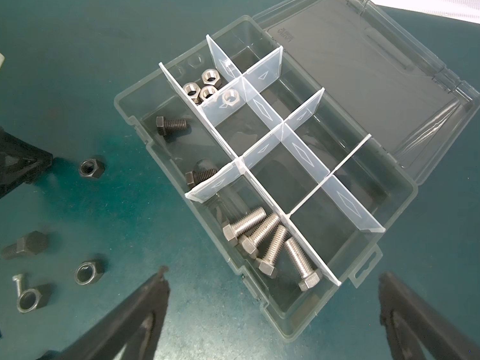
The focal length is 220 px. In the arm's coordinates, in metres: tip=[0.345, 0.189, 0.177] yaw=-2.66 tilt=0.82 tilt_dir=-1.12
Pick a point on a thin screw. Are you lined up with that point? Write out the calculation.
Thin screw: pixel (18, 278)
Where the gripper would land if it went straight down: (263, 263)
Error right in the image ~ -0.259 m
Error up in the image ~ -0.014 m
Image right, in the arm's axes = (cos(yaw), sin(yaw)) = (cos(-2.66), sin(-2.66)) = (-0.886, -0.463)
Image up, in the arm's axes = (-sin(yaw), cos(yaw)) = (0.463, -0.886)
Move = error right * image right + error up * image up = -0.259 * (-0.886, -0.463) + (-0.014) * (0.463, -0.886) = (0.223, 0.132) m
Goal = tip + move = (0.345, 0.189) + (0.223, 0.132) = (0.568, 0.321) m
Distance to move = sqrt(0.223**2 + 0.132**2) = 0.259 m
Lined up (within 0.02 m)? 0.259 >= 0.02, so no
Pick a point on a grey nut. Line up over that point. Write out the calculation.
Grey nut: pixel (91, 167)
Where the gripper would land if it went straight down: (263, 263)
Error right in the image ~ -0.215 m
Error up in the image ~ 0.102 m
Image right, in the arm's axes = (cos(yaw), sin(yaw)) = (cos(-2.66), sin(-2.66)) = (-0.886, -0.463)
Image up, in the arm's axes = (-sin(yaw), cos(yaw)) = (0.463, -0.886)
Move = error right * image right + error up * image up = -0.215 * (-0.886, -0.463) + 0.102 * (0.463, -0.886) = (0.238, 0.009) m
Goal = tip + move = (0.345, 0.189) + (0.238, 0.009) = (0.583, 0.198) m
Distance to move = sqrt(0.238**2 + 0.009**2) = 0.238 m
Lined up to begin with (within 0.02 m)? 0.238 >= 0.02, so no
